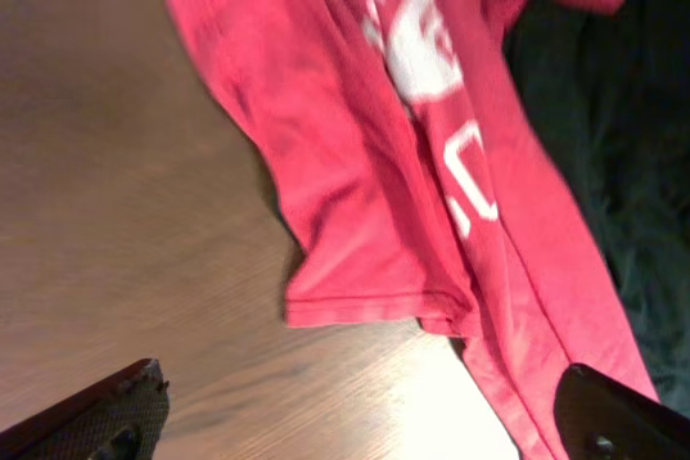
<question>how much left or right till im lined up with the dark navy garment at <648, 167>
Give it in centimetres. Number only. Positive means left.</question>
<answer>-21.1</answer>
<question>Along the gripper's forward direction, how far do the fingertips have left to the dark navy garment at <648, 167>? Give it in centimetres. Number only.</question>
<answer>22.6</answer>
